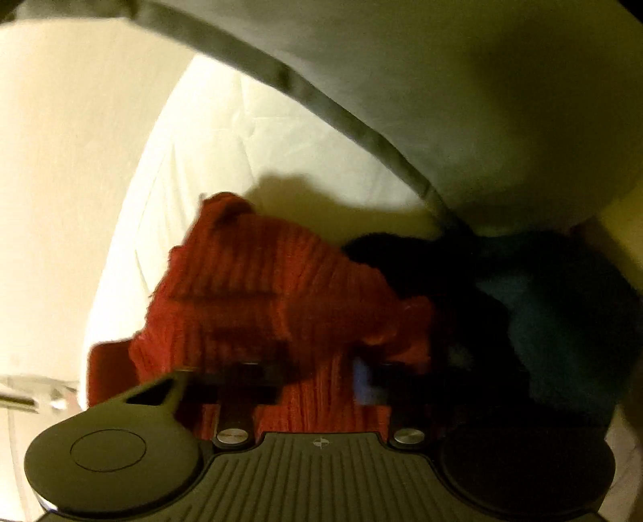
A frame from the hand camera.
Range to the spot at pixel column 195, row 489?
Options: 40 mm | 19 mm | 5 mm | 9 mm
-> 40 mm
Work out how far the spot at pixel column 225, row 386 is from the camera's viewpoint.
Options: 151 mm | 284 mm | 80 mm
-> 80 mm
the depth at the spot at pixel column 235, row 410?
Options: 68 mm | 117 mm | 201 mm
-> 68 mm
